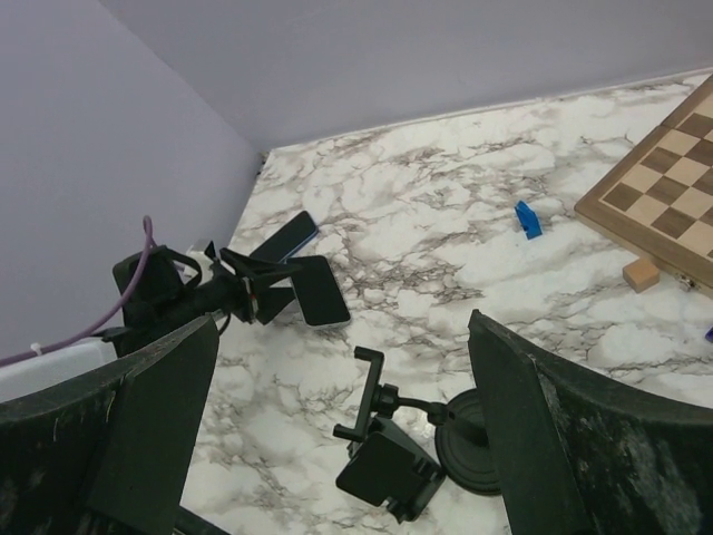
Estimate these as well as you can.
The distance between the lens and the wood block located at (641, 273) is 457 millimeters.
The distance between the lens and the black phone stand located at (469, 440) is 478 millimeters.
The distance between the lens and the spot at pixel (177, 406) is 117 millimeters.
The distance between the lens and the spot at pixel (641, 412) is 67 millimeters.
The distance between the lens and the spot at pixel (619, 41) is 563 millimeters.
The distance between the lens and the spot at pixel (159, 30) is 767 millimeters.
